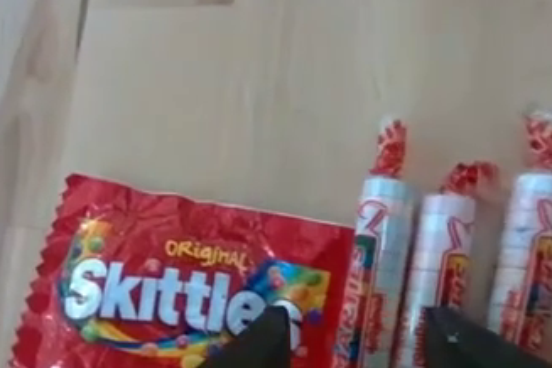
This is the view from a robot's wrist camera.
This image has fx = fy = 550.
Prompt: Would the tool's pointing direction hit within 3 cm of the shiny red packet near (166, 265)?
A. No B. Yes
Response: A. No

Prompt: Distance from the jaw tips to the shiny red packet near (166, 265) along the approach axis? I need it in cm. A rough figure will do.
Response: 2 cm

